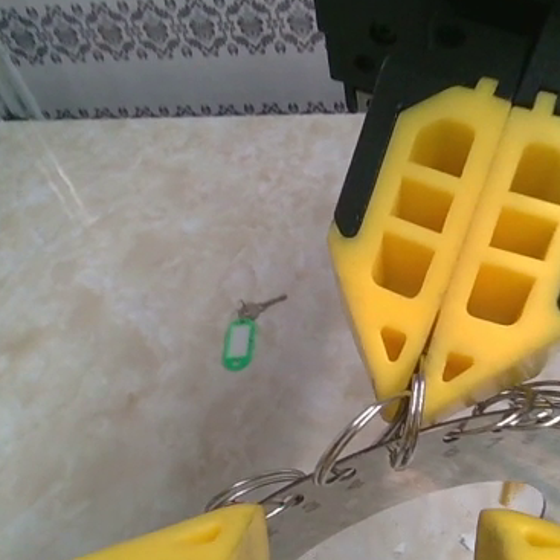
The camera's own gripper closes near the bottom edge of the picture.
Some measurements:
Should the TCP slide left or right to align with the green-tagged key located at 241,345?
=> Left.
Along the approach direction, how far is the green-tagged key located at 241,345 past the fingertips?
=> 347 millimeters.
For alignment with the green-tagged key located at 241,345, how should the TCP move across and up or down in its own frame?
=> 102 millimeters to the left, 156 millimeters down.
